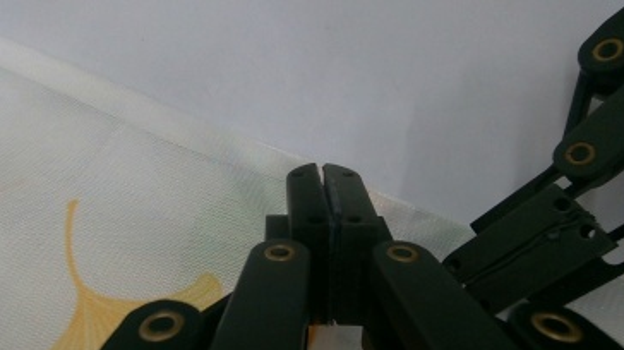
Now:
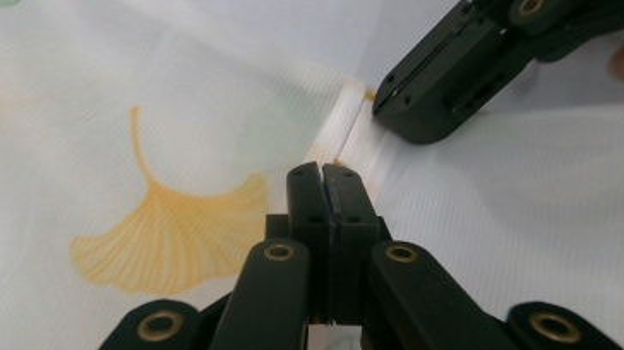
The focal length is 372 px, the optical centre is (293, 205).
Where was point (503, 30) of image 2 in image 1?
moved
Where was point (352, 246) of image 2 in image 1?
on the gripper
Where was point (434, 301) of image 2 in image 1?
on the gripper
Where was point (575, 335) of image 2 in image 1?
on the gripper
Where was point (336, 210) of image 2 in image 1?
on the gripper
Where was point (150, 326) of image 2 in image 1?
on the gripper
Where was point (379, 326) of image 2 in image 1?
on the gripper
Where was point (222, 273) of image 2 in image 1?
out of view
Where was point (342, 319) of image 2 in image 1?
on the gripper
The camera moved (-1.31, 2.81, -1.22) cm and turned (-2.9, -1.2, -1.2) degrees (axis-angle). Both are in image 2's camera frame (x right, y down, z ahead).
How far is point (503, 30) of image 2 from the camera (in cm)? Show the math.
In image 1: it moved, so can't triangulate
Depth by eye ~ 9.2 cm
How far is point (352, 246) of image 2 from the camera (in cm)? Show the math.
In image 1: it moves with the camera, so can't triangulate
Depth by eye ~ 7.4 cm
